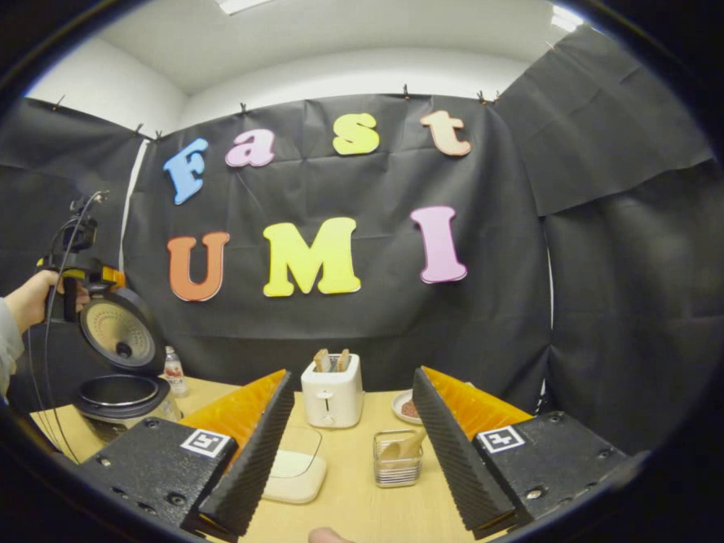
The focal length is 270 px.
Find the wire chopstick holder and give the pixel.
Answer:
(399,467)

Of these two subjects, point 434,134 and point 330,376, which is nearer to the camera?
point 330,376

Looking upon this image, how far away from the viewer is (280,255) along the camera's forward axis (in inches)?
36.14

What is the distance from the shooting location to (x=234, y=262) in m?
0.90

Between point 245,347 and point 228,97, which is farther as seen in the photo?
point 228,97

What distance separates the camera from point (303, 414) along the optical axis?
611 mm

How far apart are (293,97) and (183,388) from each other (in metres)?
1.52

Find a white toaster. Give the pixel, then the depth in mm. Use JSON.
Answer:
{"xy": [331, 392], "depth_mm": 528}

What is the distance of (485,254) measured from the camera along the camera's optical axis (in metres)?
0.90

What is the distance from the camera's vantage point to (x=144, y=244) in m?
0.85

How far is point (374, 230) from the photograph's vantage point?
3.068 feet

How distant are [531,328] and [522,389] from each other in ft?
0.99

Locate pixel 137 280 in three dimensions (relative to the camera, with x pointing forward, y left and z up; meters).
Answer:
(0.828, 0.978, -0.044)

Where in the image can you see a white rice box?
[294, 467]

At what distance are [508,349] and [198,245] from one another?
51.28 inches

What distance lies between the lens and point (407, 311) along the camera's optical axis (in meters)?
0.89

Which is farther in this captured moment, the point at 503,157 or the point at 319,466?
the point at 503,157

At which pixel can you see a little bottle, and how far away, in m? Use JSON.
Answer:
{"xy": [174, 372], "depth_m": 0.606}

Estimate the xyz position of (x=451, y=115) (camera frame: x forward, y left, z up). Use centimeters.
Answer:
(97.1, -43.4, 82.9)

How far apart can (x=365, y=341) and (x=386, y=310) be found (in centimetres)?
14.3

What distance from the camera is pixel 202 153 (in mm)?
915

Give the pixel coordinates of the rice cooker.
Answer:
[116,398]

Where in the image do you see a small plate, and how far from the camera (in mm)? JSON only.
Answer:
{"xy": [407, 407], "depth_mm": 619}
